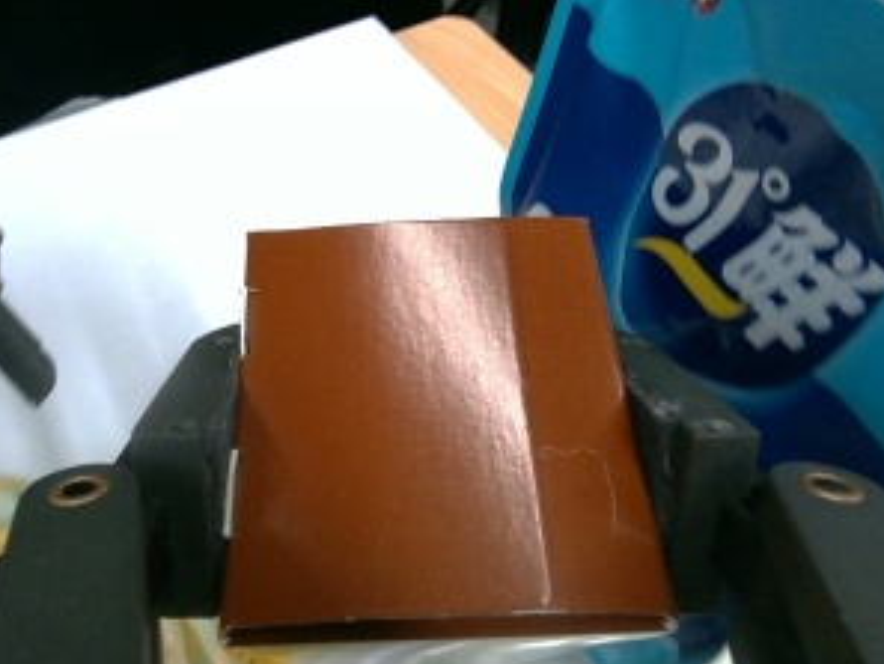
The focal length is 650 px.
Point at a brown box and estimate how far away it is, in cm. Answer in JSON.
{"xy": [444, 510], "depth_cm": 8.1}
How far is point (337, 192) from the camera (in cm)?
42.3
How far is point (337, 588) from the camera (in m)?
0.078
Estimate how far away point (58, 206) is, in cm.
41.8
